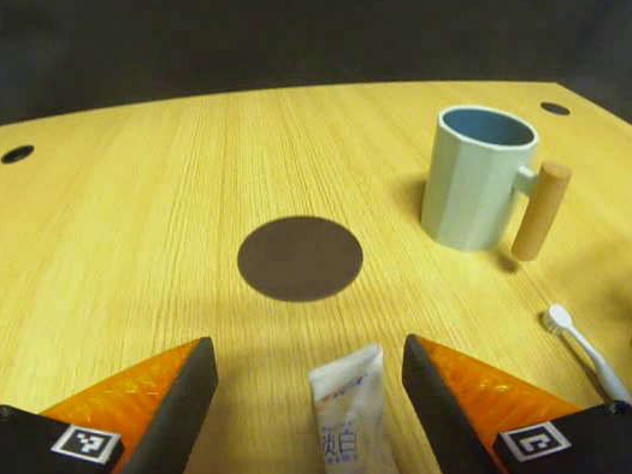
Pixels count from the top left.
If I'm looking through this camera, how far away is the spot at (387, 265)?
It's 27 centimetres away.

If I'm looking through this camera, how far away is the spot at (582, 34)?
It's 52 centimetres away.

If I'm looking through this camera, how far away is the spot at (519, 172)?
It's 23 centimetres away.

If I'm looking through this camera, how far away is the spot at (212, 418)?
It's 18 centimetres away.

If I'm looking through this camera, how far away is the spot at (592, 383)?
It's 18 centimetres away.

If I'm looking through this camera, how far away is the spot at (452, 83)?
It's 58 centimetres away.

